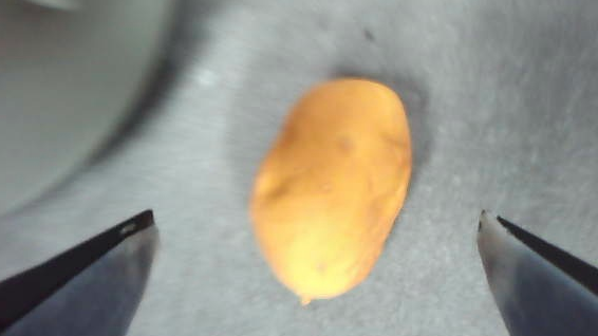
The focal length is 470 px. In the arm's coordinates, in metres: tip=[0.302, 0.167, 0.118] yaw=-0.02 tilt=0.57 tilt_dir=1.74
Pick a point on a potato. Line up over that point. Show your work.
Potato: pixel (333, 184)
Spot straight below the gripper: (332, 222)
Gap right in the picture ≈ 0.000 m
Gap up in the picture ≈ 0.014 m
Picture right, in the arm's axes = (cos(yaw), sin(yaw)) = (cos(-0.02), sin(-0.02)) = (1.000, -0.020)
Picture up, in the arm's axes = (-sin(yaw), cos(yaw)) = (0.020, 1.000)
Move = gap right × picture right + gap up × picture up = 0.000 × (1.000, -0.020) + 0.014 × (0.020, 1.000) = (0.000, 0.014) m
Goal = tip + move = (0.302, 0.167) + (0.000, 0.014) = (0.302, 0.181) m
Distance to move = √(0.000² + 0.014²) = 0.014 m
Lined up already (within 0.02 m)? 0.014 < 0.02, so yes
